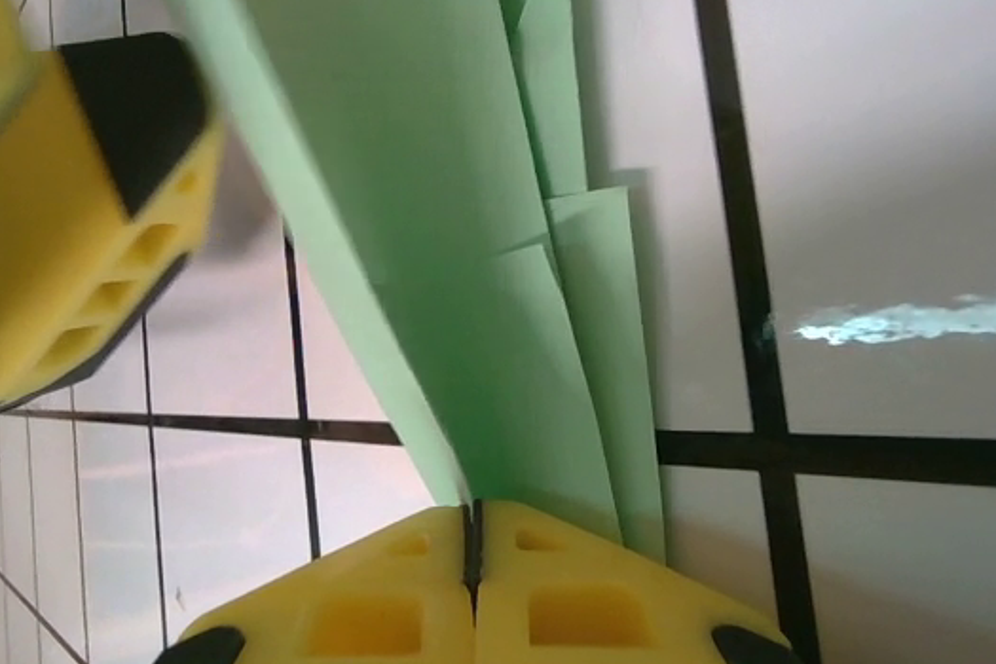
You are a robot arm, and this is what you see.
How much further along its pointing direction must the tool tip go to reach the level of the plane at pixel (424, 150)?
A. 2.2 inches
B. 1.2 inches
B.
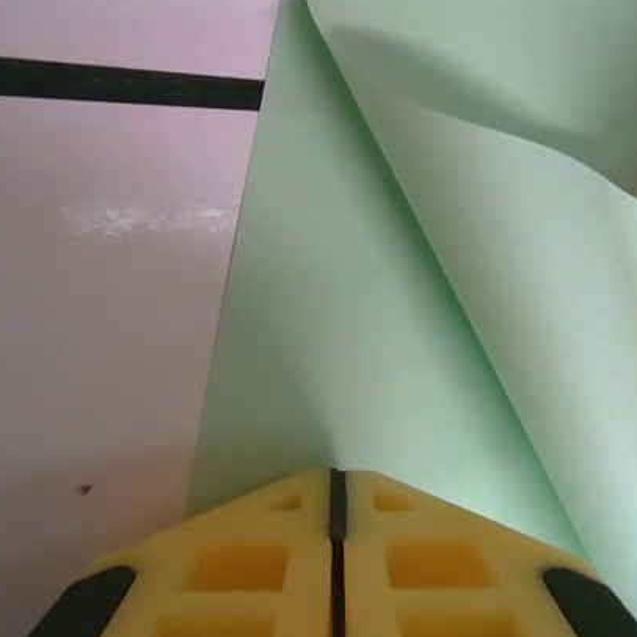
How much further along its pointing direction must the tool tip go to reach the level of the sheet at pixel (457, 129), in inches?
0.4 inches
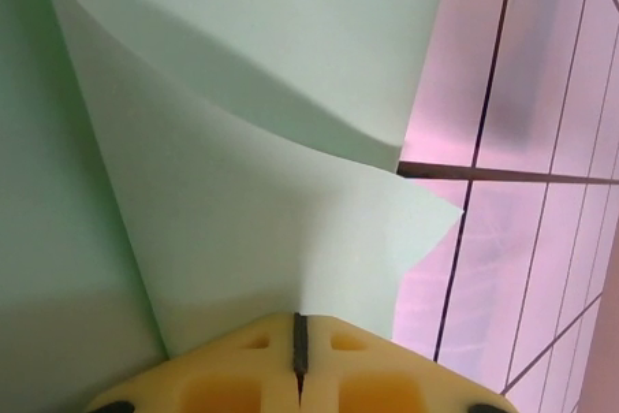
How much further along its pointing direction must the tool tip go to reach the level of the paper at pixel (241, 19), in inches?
0.3 inches
